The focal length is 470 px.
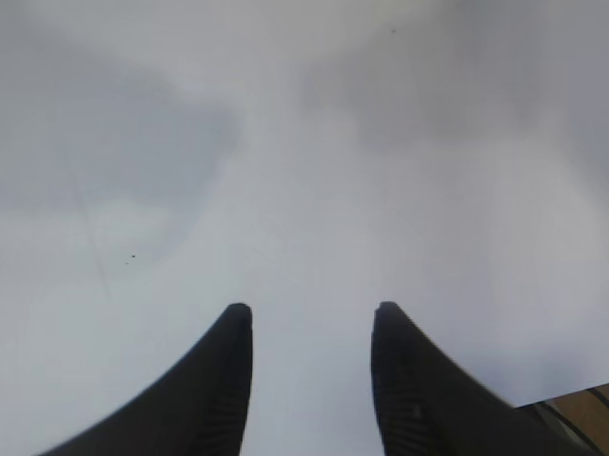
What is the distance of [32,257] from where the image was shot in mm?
228

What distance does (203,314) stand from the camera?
246 millimetres

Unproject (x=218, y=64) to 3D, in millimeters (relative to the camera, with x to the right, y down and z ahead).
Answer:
(-42, -72, 229)

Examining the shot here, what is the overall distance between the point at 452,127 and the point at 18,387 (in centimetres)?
26.0

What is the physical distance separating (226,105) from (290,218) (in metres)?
0.066

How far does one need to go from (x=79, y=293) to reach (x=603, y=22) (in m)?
0.314

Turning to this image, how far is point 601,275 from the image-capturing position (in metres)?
0.285

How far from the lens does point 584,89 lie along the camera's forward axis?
264mm

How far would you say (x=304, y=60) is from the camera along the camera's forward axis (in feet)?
0.774

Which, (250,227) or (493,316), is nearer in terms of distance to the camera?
(250,227)

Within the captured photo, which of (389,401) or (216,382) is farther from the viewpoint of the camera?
(389,401)

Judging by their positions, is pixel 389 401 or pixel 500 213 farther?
pixel 500 213

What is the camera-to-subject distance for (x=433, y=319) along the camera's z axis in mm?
269

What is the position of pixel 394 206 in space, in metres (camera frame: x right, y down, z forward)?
(0.049, -0.003, 0.255)

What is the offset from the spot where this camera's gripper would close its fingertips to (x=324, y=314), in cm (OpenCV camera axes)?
(0.8, 2.5, 13.7)

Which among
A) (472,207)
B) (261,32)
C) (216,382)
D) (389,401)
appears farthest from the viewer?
(472,207)

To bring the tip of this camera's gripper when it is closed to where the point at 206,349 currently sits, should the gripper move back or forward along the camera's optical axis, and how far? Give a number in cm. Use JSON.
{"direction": "back", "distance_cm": 2.8}

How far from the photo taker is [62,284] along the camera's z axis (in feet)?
0.760

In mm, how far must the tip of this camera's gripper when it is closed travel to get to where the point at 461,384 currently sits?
46

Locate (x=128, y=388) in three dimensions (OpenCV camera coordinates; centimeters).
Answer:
(-9.1, 9.1, 24.4)

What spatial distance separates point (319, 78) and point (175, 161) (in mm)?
83

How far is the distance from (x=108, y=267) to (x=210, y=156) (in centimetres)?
7.5

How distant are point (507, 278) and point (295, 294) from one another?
12.5 cm

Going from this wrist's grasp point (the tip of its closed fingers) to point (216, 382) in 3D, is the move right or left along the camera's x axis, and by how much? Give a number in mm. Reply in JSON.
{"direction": "left", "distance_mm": 17}

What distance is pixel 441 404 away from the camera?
0.246 feet

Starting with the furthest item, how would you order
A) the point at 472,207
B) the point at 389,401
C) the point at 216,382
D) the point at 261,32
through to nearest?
the point at 472,207
the point at 261,32
the point at 389,401
the point at 216,382

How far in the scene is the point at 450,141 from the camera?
0.837 ft
